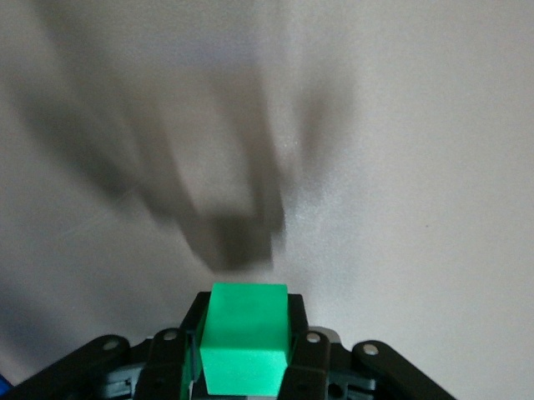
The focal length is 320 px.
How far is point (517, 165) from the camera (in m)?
0.16
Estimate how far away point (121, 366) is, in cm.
10.6
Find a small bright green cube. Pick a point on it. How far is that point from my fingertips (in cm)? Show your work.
Where the fingertips would meet: at (249, 325), depth ≈ 16.4 cm
Small bright green cube: at (245, 337), depth ≈ 12.7 cm
Forward = object depth - fingertip depth = 12.7 - 16.4 = -3.7 cm
Right of the fingertips ≈ 0.1 cm
Down from the fingertips ≈ -0.9 cm
Distance = √(forward² + right² + down²) = √((-3.7)² + 0.1² + (-0.9)²) = 3.8 cm
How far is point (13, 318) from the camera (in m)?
0.21
